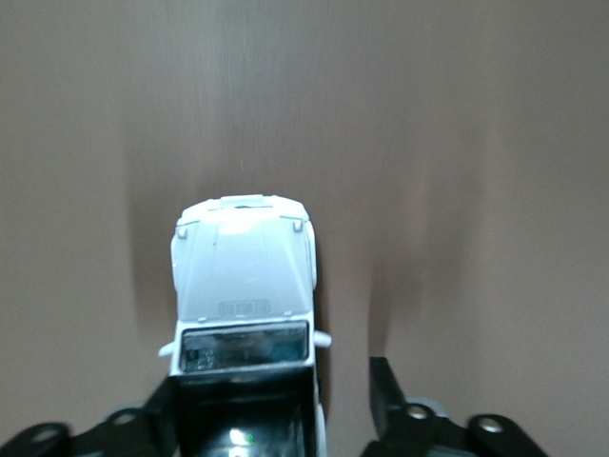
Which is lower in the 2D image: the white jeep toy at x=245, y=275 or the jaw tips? the jaw tips
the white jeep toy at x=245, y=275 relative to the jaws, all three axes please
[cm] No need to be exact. left 1, then up 5, then back 3
